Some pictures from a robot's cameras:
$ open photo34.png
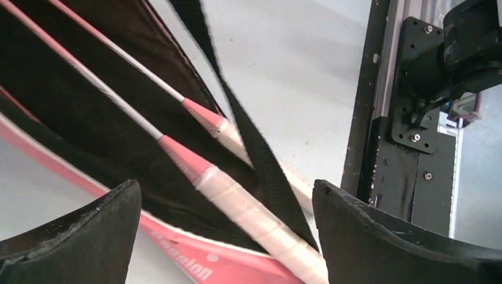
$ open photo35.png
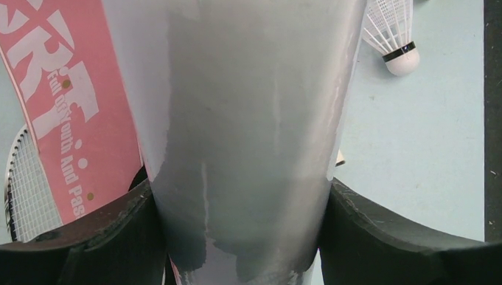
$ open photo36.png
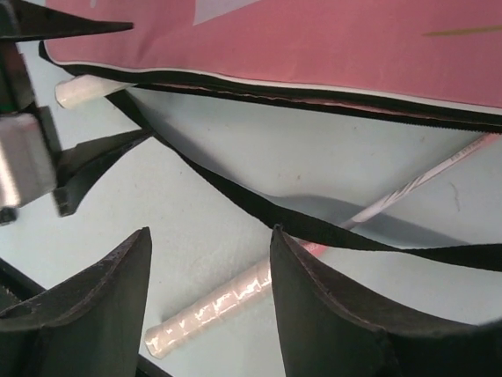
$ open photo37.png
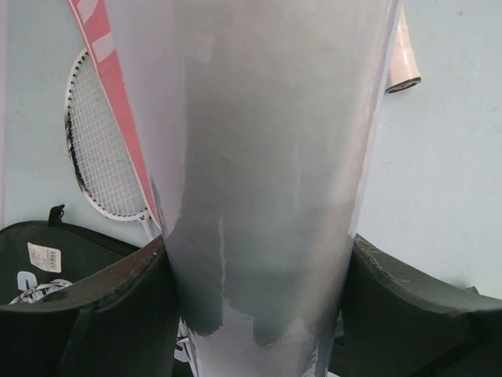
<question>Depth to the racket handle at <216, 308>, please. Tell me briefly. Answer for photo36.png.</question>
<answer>Roughly 31 centimeters.</answer>
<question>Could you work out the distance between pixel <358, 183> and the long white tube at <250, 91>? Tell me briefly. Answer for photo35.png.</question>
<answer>About 25 centimeters apart.</answer>
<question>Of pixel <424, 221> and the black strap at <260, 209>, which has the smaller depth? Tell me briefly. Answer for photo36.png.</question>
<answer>Pixel <424, 221> is nearer.</answer>
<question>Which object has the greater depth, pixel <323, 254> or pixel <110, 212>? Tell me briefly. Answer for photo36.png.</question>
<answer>Looks like pixel <110, 212>.</answer>
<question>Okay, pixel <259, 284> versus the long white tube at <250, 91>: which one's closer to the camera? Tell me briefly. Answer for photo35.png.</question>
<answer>I'd say the long white tube at <250, 91>.</answer>
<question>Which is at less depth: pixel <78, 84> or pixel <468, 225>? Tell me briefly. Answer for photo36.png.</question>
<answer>Pixel <468, 225>, it seems.</answer>
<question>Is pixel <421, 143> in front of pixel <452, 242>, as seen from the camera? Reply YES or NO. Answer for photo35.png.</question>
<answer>NO</answer>
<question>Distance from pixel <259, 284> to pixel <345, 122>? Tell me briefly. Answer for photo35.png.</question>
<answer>approx 22 centimeters</answer>
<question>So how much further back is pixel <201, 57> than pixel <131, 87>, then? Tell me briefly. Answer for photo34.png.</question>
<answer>Roughly 5 centimeters farther from the camera.</answer>
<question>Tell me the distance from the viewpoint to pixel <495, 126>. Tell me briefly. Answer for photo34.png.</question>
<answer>That's 49 centimeters.</answer>
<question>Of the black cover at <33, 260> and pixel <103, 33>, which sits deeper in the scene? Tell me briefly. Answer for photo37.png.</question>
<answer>Probably the black cover at <33, 260>.</answer>
